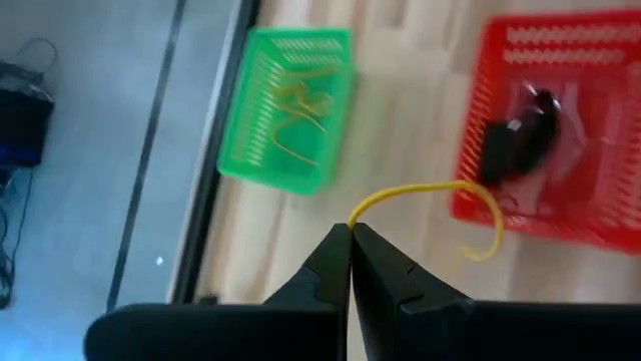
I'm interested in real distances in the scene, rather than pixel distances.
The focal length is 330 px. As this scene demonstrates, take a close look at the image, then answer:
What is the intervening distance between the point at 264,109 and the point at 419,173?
0.585 feet

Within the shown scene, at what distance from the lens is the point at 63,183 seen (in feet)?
6.951

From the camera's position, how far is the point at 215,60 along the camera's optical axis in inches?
64.56

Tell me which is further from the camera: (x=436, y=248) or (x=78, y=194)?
(x=78, y=194)

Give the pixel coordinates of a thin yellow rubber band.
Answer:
[435,187]

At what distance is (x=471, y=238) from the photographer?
0.904 ft

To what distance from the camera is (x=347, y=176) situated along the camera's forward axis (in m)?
0.329

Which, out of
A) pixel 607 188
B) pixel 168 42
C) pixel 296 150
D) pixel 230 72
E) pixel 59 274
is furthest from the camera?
pixel 59 274

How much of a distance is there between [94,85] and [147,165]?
798mm

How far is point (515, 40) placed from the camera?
9.70 inches

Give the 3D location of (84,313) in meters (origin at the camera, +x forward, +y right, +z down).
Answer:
(1.885, -1.398, 0.763)

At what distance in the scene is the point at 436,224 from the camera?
28.9cm

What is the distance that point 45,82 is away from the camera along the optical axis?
7.713 ft

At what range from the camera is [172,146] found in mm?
1715

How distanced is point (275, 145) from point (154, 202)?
63.39 inches

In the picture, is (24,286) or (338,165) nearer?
(338,165)

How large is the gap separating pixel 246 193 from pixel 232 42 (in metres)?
0.184

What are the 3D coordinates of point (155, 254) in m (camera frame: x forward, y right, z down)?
(1.686, -0.872, 0.370)
